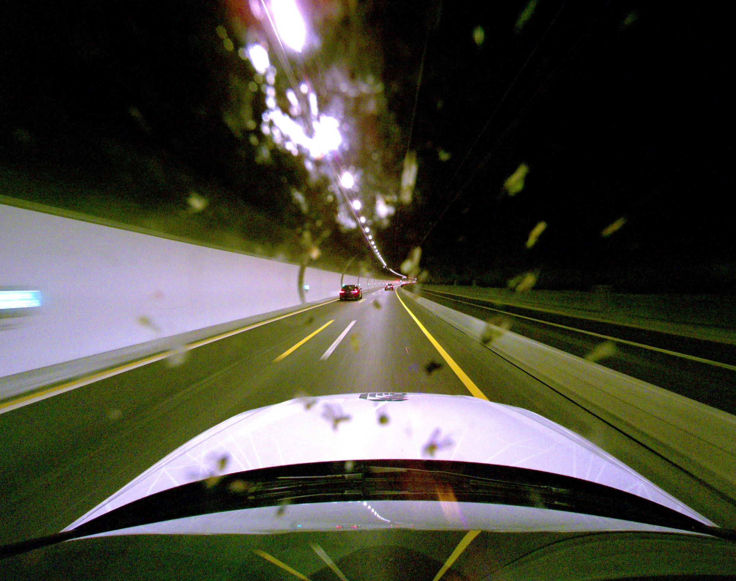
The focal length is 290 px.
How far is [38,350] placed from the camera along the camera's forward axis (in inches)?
235

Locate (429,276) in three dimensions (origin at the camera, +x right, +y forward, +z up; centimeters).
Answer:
(1560, 7376, 369)

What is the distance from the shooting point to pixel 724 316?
7.99 meters

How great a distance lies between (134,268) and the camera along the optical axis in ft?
27.3

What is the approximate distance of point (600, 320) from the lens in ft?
34.1

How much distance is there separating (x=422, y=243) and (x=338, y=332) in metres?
36.2

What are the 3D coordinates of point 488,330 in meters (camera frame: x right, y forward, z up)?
(2.79, 6.71, -0.92)

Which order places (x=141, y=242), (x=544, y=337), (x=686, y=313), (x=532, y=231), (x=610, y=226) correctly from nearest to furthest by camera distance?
(x=544, y=337) < (x=141, y=242) < (x=686, y=313) < (x=610, y=226) < (x=532, y=231)

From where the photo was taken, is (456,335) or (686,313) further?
(686,313)

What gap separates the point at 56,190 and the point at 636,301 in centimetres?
1754

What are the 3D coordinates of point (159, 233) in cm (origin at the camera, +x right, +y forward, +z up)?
(-618, 885, 167)

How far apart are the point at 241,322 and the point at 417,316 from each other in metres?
7.60

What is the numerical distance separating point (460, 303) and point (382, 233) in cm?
1991

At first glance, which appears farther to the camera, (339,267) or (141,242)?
(339,267)

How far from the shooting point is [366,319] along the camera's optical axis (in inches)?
507

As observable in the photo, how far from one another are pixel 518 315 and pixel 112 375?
527 inches

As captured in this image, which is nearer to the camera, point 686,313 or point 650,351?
point 650,351

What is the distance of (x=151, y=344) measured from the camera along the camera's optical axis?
804 cm

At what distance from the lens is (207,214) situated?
408 inches

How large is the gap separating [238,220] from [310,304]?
446 inches

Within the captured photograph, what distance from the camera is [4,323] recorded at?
553cm

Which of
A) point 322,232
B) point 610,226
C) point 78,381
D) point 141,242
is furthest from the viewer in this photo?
point 322,232

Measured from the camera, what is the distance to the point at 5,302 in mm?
5550
